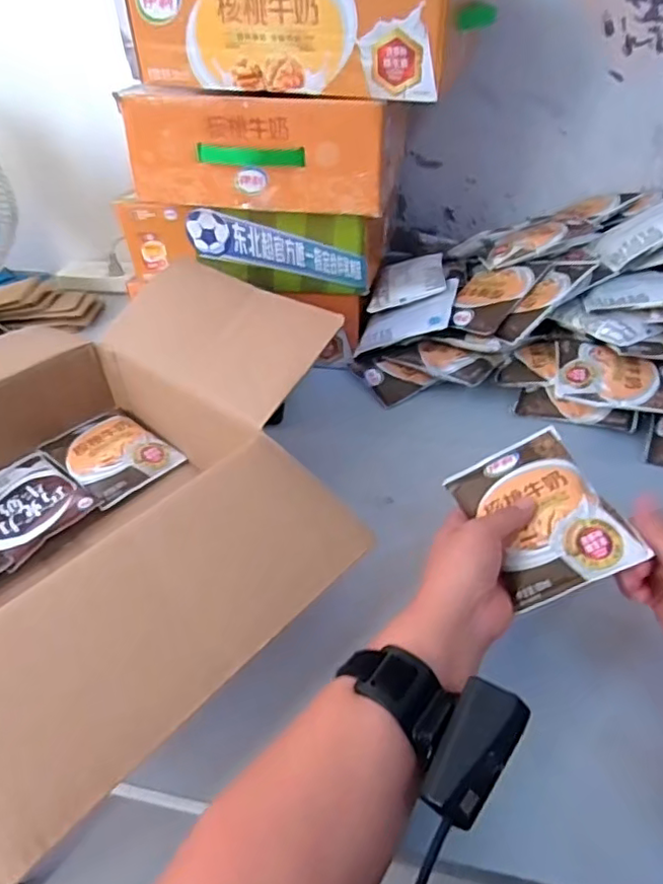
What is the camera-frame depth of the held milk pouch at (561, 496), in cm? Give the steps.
Edges: (510, 445), (589, 585)
Actual size across the line of sight ≈ 12.1 cm
Size in the image = √((589 - 510)² + (585 - 445)²) = 161 px
Focal length ≈ 600 px
Distance from the camera = focal length × actual size / size in the image = 600 × 12.1 / 161 = 45.1 cm
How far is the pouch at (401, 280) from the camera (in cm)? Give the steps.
Edges: (370, 298), (445, 276)
Actual size across the line of sight ≈ 10.1 cm
Size in the image = √((445 - 370)² + (298 - 276)²) = 78 px
Distance from the camera = focal length × actual size / size in the image = 600 × 10.1 / 78 = 77.7 cm
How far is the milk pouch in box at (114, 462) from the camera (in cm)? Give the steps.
Edges: (41, 449), (187, 461)
Actual size across the line of sight ≈ 15.7 cm
Size in the image = √((187 - 41)² + (461 - 449)²) = 146 px
Distance from the camera = focal length × actual size / size in the image = 600 × 15.7 / 146 = 64.5 cm
